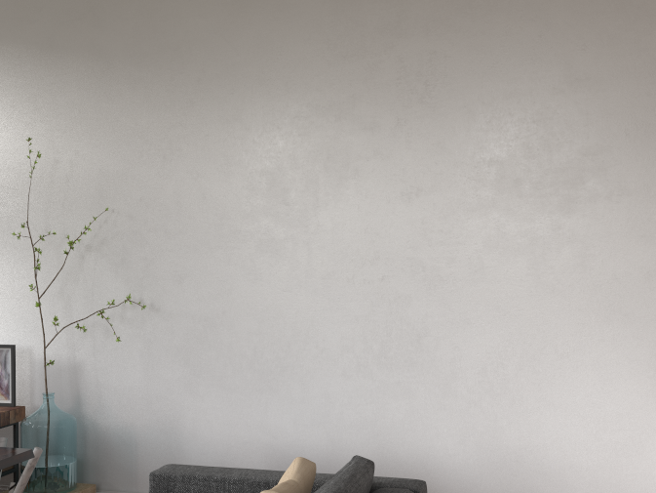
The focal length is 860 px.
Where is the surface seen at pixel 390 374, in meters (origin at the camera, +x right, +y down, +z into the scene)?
(0.34, 0.70, 4.71)

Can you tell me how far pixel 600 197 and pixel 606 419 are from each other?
1123 mm

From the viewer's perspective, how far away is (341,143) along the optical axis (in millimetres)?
4809

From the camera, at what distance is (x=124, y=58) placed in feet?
16.9

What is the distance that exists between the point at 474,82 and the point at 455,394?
1660mm

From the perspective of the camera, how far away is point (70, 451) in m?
4.87

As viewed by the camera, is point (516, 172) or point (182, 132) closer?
point (516, 172)

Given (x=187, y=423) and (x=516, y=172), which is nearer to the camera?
(x=516, y=172)

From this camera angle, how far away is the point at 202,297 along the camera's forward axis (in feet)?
16.4

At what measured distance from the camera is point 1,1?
5.39 m

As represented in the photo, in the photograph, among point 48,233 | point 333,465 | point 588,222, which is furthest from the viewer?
point 48,233

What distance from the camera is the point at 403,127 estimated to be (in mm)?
4724

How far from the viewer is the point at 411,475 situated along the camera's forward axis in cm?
467

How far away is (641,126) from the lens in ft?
14.5

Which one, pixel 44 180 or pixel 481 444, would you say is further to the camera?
pixel 44 180

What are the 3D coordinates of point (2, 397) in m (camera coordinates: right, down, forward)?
(-1.96, 0.91, 5.12)

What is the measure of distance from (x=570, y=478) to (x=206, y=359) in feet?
6.85

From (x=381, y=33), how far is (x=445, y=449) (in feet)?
7.47

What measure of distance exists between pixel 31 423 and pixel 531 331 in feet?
9.17

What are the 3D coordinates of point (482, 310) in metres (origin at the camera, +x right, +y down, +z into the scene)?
(0.82, 0.34, 4.60)

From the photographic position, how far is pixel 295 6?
489 centimetres

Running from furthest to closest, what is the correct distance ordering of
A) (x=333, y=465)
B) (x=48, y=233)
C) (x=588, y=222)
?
1. (x=48, y=233)
2. (x=333, y=465)
3. (x=588, y=222)

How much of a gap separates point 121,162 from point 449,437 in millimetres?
2484
